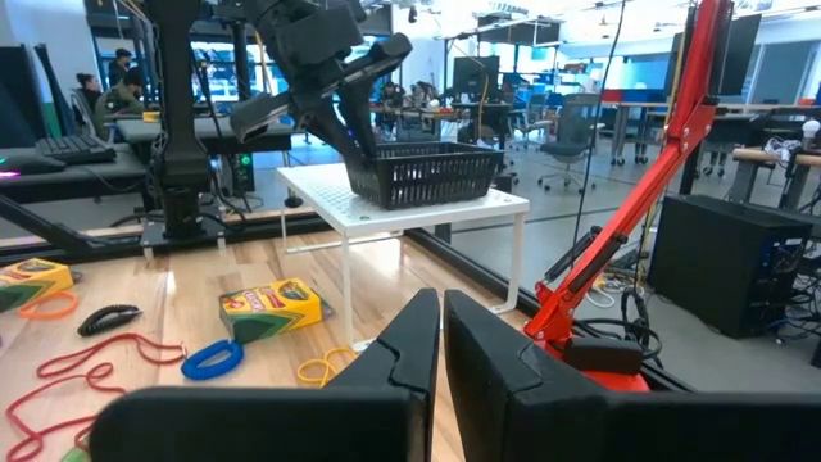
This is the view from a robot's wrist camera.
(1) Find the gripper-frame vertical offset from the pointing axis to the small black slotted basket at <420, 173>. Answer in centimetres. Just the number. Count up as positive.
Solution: -2.7
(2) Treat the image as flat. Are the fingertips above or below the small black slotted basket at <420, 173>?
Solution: below
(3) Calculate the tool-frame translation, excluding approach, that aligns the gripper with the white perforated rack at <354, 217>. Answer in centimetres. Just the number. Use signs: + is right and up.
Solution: (-6.3, -6.8)
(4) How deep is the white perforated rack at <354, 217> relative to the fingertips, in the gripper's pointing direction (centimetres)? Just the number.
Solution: 28.3
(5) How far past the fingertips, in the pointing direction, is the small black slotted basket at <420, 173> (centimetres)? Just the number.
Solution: 29.1
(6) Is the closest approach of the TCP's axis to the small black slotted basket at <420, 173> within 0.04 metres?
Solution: yes
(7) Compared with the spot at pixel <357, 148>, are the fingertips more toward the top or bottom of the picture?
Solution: bottom
